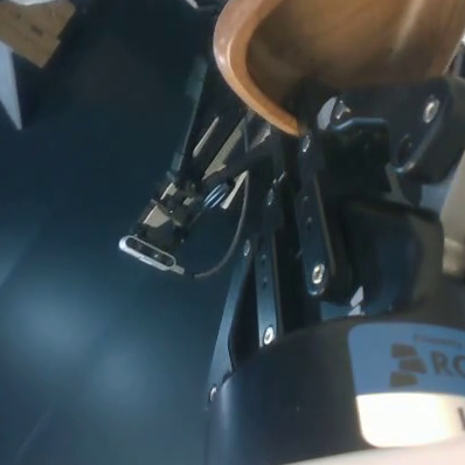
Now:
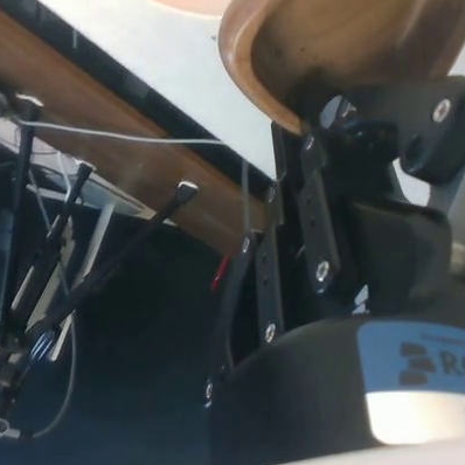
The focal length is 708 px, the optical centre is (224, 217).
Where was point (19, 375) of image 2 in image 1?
[191, 218]
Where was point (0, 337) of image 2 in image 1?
[179, 179]
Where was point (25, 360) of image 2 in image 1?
[198, 205]
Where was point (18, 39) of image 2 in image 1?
out of view
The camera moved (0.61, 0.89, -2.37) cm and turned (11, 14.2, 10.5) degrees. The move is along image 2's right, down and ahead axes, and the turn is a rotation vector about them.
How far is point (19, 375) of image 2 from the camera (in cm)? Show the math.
In image 1: (191, 218)
Lens distortion: small
Without the rotation = (191, 218) rotated by (-11, -14.2, -10.5) degrees = (21, 382)
Disparity in y = 382 − 375 = 7 px, too small to triangulate
Depth by eye ≈ 103.3 cm
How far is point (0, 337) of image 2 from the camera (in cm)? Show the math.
In image 1: (179, 179)
Lens distortion: small
Without the rotation = (179, 179) rotated by (-11, -14.2, -10.5) degrees = (2, 343)
Disparity in y = 343 − 337 = 6 px, too small to triangulate
Depth by eye ≈ 101.2 cm
